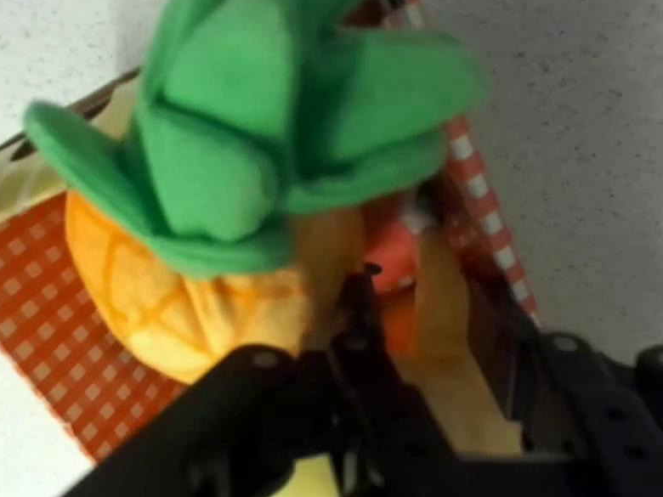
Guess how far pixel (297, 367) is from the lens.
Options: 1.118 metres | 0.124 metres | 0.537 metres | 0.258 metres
0.124 metres
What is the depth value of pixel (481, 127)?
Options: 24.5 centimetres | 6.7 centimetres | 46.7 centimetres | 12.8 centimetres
24.5 centimetres
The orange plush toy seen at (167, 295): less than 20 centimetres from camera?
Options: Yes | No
Yes
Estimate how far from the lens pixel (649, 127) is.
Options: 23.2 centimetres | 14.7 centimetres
23.2 centimetres
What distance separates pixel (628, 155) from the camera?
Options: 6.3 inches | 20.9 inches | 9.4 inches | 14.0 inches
9.4 inches
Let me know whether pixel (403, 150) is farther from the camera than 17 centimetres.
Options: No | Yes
No
